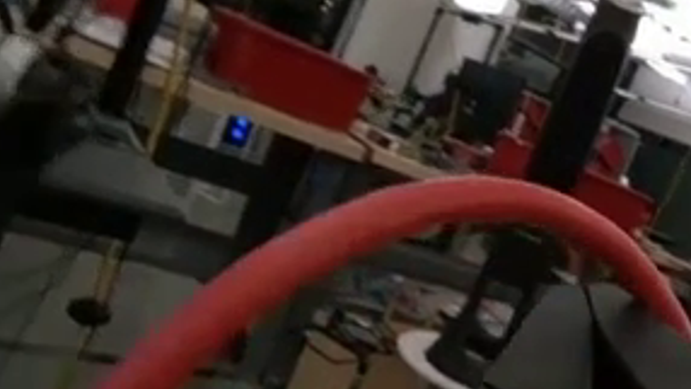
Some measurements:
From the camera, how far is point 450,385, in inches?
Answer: 70.8in
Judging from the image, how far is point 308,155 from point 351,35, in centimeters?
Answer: 306.8cm
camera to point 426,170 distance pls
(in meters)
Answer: 2.564m
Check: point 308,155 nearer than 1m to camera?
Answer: no
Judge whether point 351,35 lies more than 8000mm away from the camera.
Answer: no
